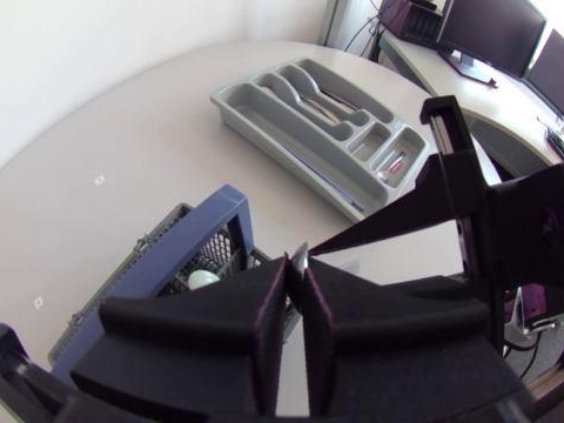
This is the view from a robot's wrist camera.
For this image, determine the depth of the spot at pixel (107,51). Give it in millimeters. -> 443
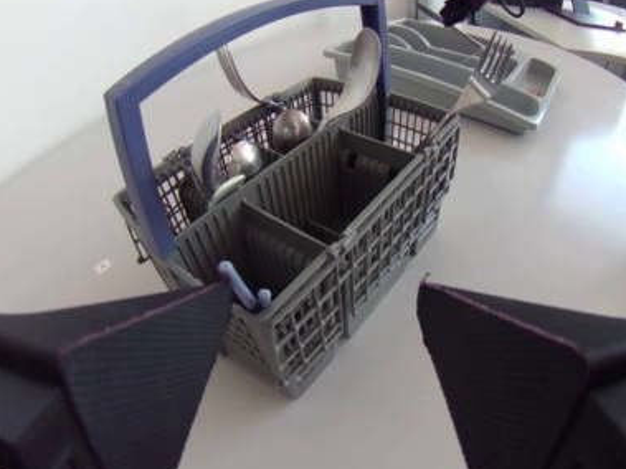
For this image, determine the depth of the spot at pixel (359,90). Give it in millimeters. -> 251
